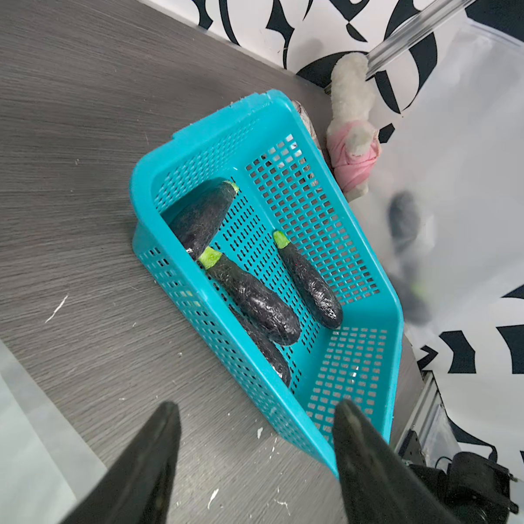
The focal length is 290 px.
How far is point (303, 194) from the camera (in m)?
0.393
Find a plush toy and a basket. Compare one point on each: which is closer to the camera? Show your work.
Plush toy: at (353, 144), depth ≈ 54.1 cm
Basket: at (251, 146), depth ≈ 37.7 cm
Compare the depths: 37.7 < 54.1
Closer to the camera: basket
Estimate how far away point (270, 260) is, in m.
0.405
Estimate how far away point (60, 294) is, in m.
0.230
